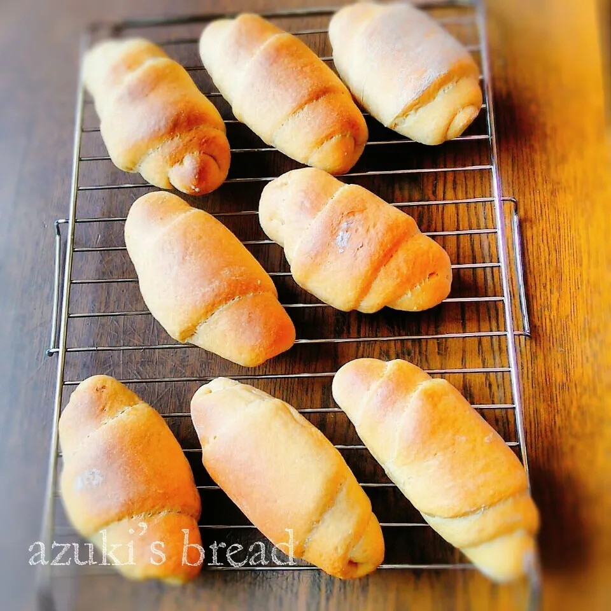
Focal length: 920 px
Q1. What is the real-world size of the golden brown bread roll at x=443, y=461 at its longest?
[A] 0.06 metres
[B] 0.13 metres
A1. [B] 0.13 metres

